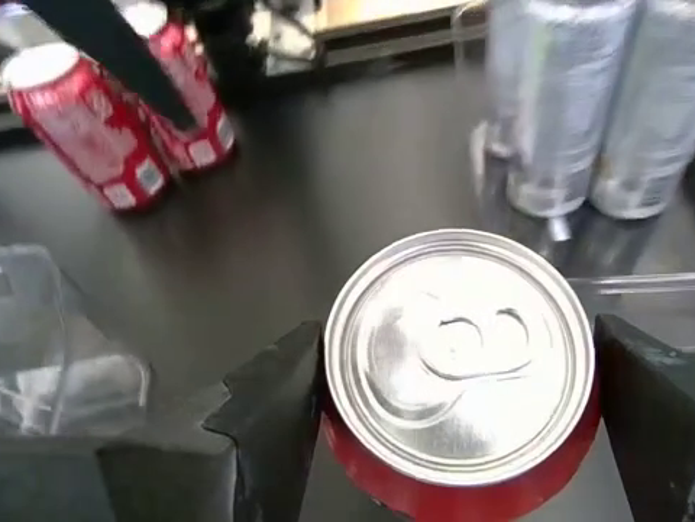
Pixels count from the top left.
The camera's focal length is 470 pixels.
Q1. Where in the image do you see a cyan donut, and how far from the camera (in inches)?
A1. No cyan donut in view, so I can't say.

Q2. What's the distance from my viewpoint to the red can seen at (458, 364), in inches?
A2. It's about 3.6 inches away.

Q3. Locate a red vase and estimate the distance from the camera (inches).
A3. I can't find the red vase in this picture.

